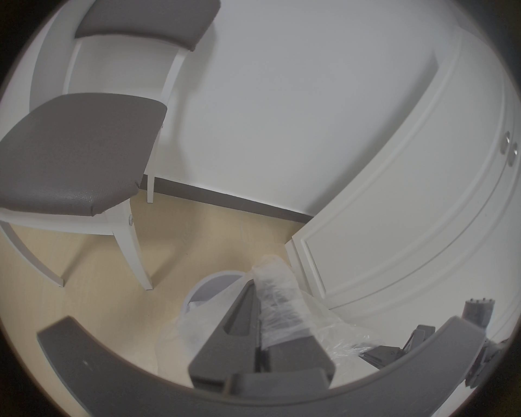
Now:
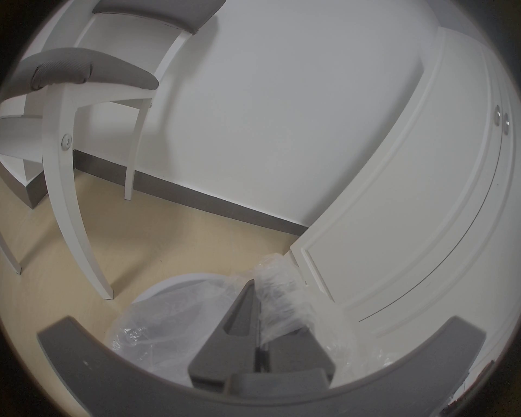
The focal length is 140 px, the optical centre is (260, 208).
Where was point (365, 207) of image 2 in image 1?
[357, 211]
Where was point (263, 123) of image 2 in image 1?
[268, 129]
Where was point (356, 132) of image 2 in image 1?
[361, 131]
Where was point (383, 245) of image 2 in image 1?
[367, 246]
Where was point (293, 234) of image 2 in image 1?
[297, 221]
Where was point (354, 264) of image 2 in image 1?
[342, 258]
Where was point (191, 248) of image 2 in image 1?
[210, 241]
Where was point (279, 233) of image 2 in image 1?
[284, 221]
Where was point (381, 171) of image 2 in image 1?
[376, 180]
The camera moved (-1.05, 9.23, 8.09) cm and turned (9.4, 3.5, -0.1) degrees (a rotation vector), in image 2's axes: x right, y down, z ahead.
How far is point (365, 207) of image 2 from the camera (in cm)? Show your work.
Match in image 1: (357, 211)
Lens distortion: too large to triangulate
Estimated depth ~ 40.2 cm
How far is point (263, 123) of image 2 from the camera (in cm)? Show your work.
Match in image 1: (268, 129)
Lens distortion: too large to triangulate
Estimated depth ~ 46.9 cm
